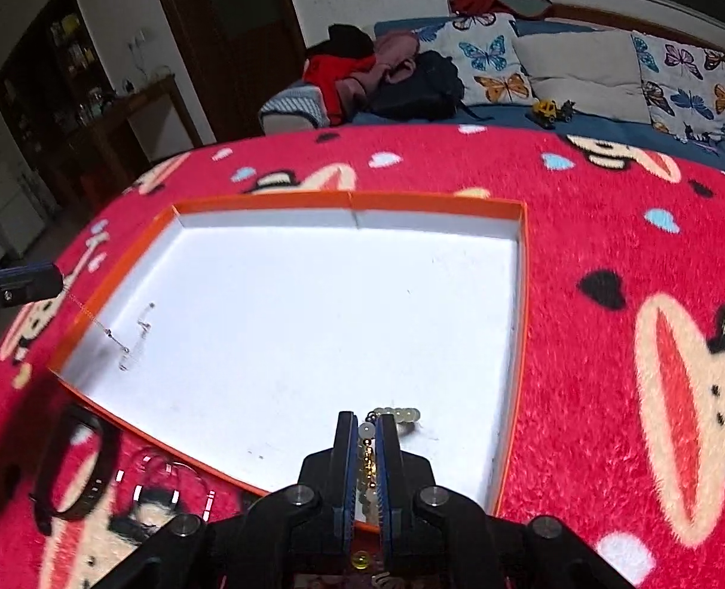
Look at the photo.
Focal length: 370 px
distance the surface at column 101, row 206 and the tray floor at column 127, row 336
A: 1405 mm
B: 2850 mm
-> B
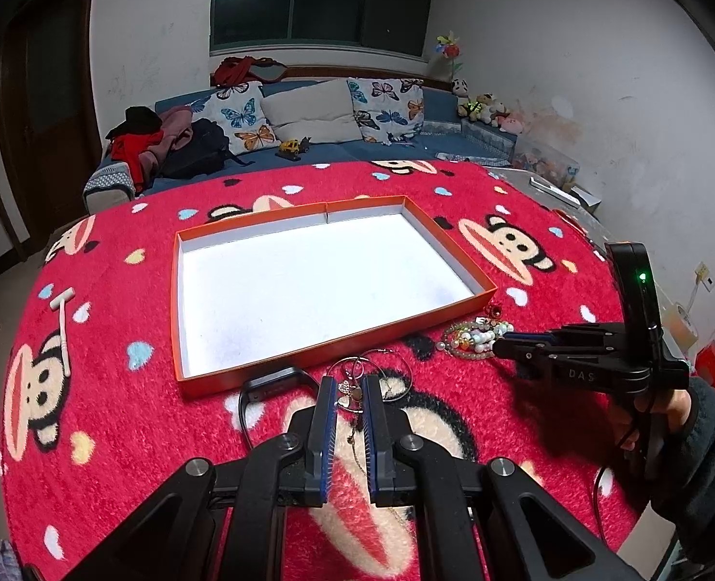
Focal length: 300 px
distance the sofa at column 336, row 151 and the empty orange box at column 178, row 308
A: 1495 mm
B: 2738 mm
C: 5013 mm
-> A
